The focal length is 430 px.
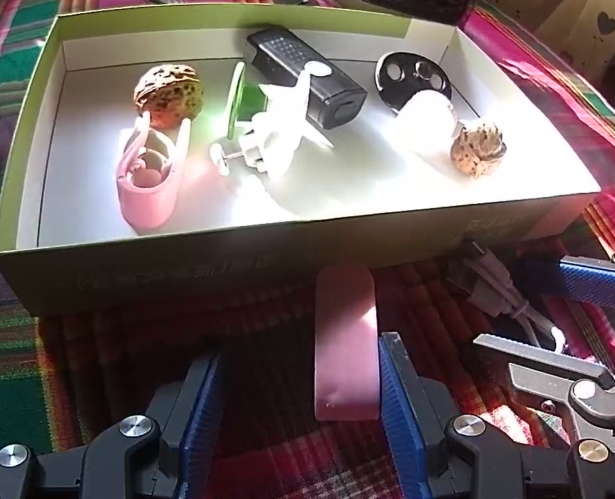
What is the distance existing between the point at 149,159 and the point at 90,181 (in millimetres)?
30

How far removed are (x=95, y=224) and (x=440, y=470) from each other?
0.133m

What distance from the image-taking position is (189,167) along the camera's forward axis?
0.166 meters

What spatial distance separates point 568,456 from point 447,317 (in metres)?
0.089

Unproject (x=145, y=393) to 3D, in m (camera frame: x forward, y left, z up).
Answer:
(0.115, 0.048, -0.043)

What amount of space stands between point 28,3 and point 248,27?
0.195 meters

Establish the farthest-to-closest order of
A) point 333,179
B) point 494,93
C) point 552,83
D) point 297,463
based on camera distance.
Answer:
point 552,83, point 494,93, point 333,179, point 297,463

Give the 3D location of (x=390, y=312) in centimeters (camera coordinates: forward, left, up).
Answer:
(15.0, -3.0, -2.3)

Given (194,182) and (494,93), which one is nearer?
(194,182)

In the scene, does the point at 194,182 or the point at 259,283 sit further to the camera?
the point at 194,182

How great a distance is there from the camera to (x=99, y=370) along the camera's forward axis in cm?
11.5

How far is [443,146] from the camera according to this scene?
0.197 m

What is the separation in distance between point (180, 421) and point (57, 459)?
0.029 metres

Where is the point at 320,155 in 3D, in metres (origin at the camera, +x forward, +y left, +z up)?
(0.187, -0.006, 0.042)

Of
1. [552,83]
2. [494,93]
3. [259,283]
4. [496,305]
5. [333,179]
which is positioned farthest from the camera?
[552,83]

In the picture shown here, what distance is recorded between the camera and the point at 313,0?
0.958 ft

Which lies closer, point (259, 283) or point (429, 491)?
point (429, 491)

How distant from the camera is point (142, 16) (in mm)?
176

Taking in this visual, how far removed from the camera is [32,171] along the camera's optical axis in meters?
0.128

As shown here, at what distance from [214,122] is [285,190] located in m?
0.050

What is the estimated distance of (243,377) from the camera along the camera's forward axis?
0.411ft

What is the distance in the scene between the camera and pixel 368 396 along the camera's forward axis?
0.109 m

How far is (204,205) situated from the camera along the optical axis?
6.16 inches
